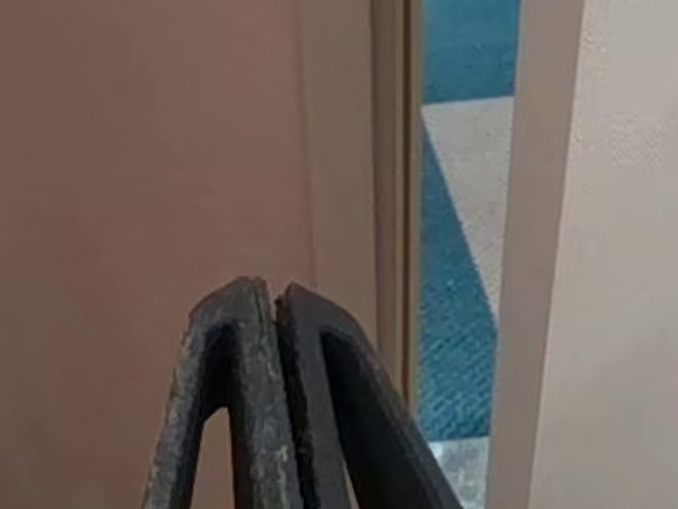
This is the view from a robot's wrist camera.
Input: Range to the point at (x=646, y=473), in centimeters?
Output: 52.7 centimeters
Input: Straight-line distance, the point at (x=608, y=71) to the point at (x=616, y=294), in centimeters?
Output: 9.8 centimeters
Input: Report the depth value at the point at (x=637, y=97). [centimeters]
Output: 40.8 centimeters
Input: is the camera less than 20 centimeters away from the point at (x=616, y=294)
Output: No
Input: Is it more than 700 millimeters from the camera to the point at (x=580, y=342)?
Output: No
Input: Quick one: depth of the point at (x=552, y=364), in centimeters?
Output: 47.1 centimeters
